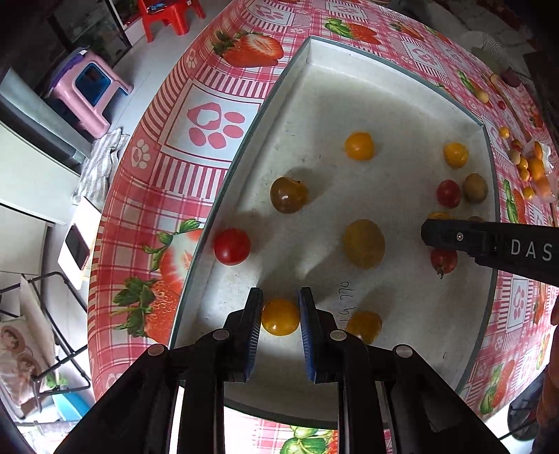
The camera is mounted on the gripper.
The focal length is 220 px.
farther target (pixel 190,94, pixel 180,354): Pixel 190,94
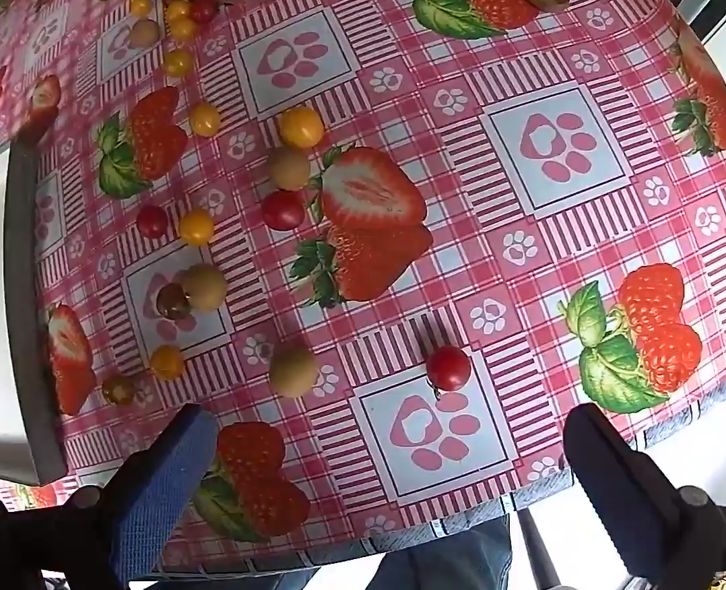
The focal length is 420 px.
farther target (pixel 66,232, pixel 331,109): Pixel 66,232
